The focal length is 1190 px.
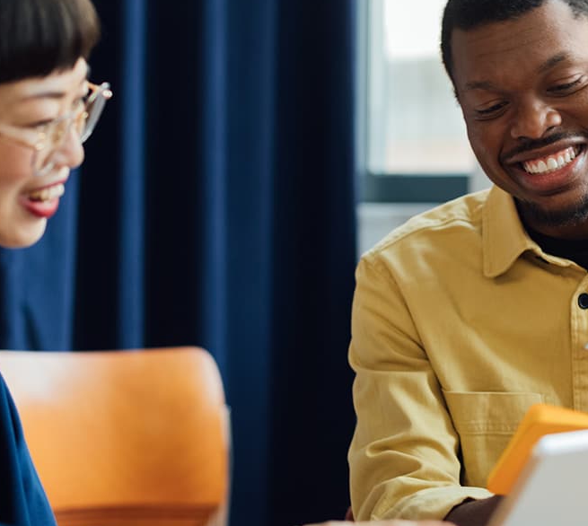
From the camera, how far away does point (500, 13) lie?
1.55 metres

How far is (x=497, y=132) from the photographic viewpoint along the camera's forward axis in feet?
5.16

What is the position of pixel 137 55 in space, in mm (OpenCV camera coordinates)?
(-322, -428, 2421)

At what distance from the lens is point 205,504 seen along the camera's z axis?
1.89 meters

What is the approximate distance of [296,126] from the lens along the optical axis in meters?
2.76

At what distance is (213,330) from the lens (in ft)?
8.41

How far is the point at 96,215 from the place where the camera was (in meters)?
2.46

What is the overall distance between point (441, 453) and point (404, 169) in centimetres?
151

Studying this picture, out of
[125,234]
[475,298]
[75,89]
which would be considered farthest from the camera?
[125,234]

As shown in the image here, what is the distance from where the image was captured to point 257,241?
106 inches

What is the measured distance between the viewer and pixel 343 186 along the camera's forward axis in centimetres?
271

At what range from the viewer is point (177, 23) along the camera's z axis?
2566 millimetres

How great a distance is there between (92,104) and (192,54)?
1.45 meters

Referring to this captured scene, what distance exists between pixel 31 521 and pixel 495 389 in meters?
0.66

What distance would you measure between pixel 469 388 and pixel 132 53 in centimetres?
117

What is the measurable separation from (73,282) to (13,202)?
1.42 m

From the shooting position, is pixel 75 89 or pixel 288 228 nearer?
pixel 75 89

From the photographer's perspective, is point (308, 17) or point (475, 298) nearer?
point (475, 298)

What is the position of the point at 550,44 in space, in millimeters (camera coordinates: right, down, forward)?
(334, -285, 1533)

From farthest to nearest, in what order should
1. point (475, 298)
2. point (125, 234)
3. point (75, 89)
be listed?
point (125, 234) → point (475, 298) → point (75, 89)

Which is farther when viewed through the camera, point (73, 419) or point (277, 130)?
point (277, 130)

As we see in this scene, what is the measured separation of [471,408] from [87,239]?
3.76 feet

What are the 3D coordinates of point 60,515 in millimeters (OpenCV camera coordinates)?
(-353, 381, 1816)
